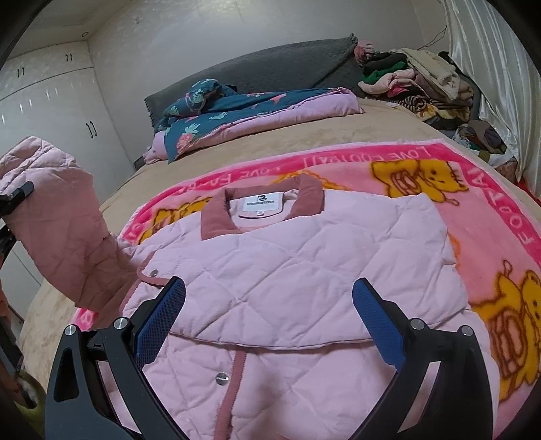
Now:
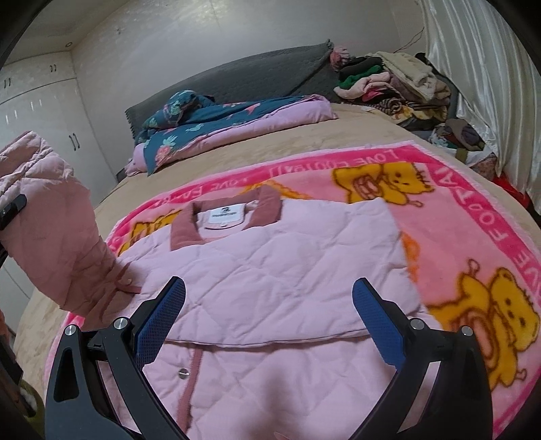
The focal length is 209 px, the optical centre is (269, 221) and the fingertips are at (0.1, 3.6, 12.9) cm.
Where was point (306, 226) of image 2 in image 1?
[359, 218]
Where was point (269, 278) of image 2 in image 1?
[324, 272]
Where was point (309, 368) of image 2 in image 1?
[368, 370]
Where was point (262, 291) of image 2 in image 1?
[318, 286]
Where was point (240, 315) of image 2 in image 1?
[296, 314]
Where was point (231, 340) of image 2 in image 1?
[284, 342]
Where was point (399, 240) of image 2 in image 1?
[447, 236]
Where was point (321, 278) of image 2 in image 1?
[379, 272]
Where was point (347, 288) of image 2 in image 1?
[407, 284]
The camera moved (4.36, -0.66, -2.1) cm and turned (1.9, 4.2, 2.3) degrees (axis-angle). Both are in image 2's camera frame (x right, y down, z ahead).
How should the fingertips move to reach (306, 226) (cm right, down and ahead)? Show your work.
In image 1: (359, 218)
Lens distortion: too large to triangulate
Depth by eye ≈ 27.7 cm
Right of the camera = (x - centre x) × depth / focal length = (306 - 269) × 27.7 / 209 = 4.9 cm
Down from the camera = (y - centre y) × depth / focal length = (226 - 221) × 27.7 / 209 = 0.7 cm
Offset = (right, down, depth) - fingertips = (4.9, 0.7, 27.7) - (0.1, 3.6, 12.9) = (4.8, -2.9, 14.8) cm
Between the fingers? no
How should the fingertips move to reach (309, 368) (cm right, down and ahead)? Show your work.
In image 1: (368, 370)
Lens distortion: too large to triangulate
Depth by eye ≈ 15.2 cm
Right of the camera ≈ 3.6 cm
Down from the camera ≈ 13.3 cm
Offset = (right, down, depth) - fingertips = (3.6, 13.3, 15.2) - (0.1, 3.6, 12.9) = (3.5, 9.7, 2.3) cm
Between the fingers? no
